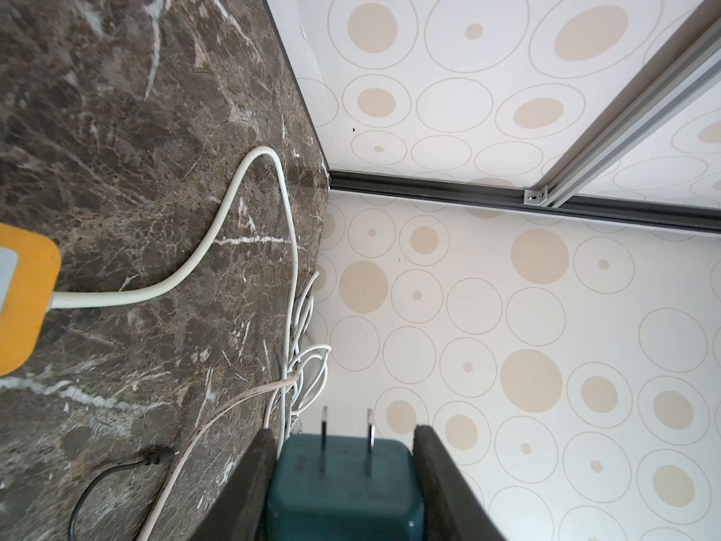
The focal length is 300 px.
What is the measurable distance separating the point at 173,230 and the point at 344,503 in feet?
0.669

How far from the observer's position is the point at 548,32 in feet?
1.073

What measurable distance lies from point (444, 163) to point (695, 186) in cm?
39.3

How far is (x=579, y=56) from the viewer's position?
13.62 inches

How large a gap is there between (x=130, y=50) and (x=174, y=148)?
54 mm

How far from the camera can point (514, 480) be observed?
1.835ft

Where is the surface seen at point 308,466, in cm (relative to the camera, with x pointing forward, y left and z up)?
(7.8, 1.4, -4.8)

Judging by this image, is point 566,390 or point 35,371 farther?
point 566,390

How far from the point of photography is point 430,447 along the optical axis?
8.2 cm

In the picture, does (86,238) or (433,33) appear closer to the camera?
(86,238)

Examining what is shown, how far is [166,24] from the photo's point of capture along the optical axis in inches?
7.03

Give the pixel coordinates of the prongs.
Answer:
(370, 427)

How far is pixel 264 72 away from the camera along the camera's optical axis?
30.2 centimetres

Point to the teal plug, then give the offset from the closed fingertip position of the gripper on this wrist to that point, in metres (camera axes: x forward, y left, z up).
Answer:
(341, 483), offset (-0.018, -0.002, 0.001)

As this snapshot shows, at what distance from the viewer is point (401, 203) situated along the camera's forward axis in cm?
66.7

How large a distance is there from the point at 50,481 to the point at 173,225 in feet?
0.486

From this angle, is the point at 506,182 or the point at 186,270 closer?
the point at 186,270

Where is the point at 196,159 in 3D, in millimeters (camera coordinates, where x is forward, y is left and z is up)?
(221, 125, 78)

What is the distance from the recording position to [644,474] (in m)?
0.545
